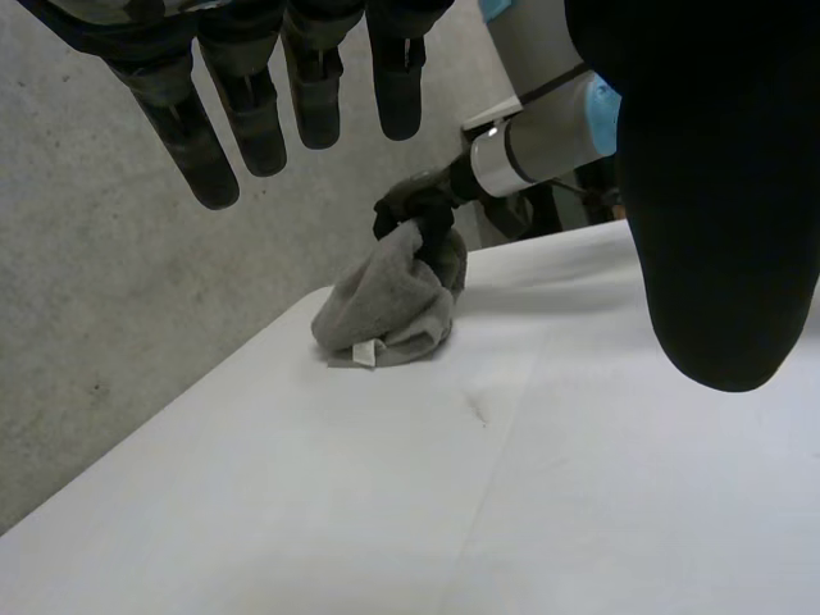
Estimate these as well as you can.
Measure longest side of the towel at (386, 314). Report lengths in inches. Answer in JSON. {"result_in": 8.4}
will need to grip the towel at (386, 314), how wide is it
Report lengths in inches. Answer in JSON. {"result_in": 4.9}
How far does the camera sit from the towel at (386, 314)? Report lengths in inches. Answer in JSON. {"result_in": 21.3}
